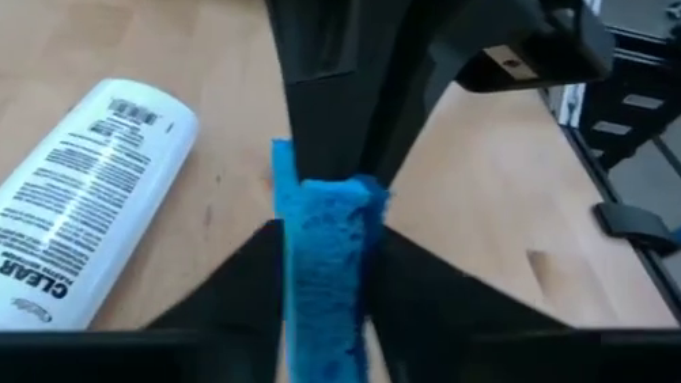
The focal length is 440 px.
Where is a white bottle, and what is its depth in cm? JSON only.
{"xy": [25, 269], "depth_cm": 17.2}
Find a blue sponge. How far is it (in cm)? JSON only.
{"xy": [330, 211], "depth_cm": 9.2}
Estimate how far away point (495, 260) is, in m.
0.268
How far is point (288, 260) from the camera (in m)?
0.094
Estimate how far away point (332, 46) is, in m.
0.110
